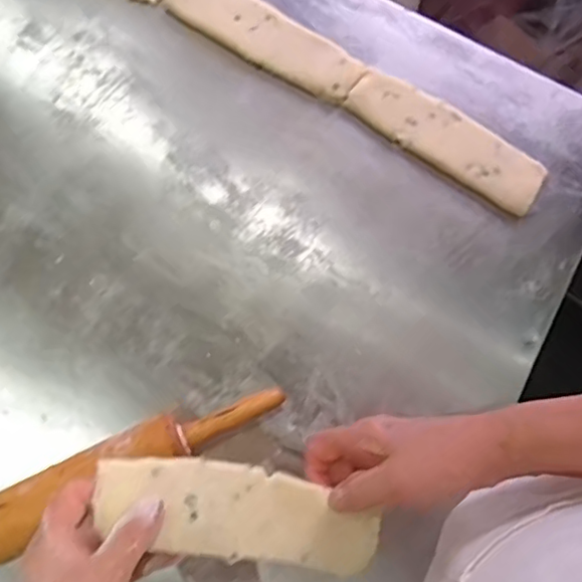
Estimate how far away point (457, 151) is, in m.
0.574
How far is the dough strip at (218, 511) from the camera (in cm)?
41.6
